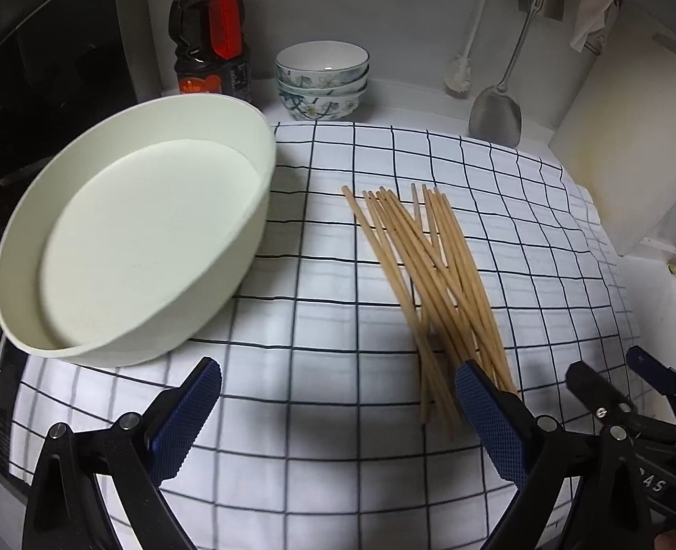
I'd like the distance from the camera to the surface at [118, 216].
Approx. 0.225 metres.

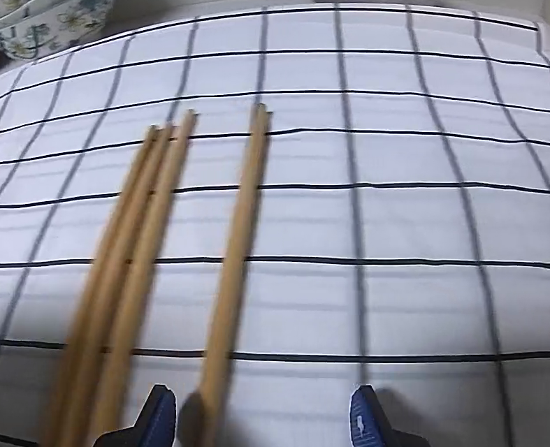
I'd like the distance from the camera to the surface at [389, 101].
Approx. 0.227 metres.

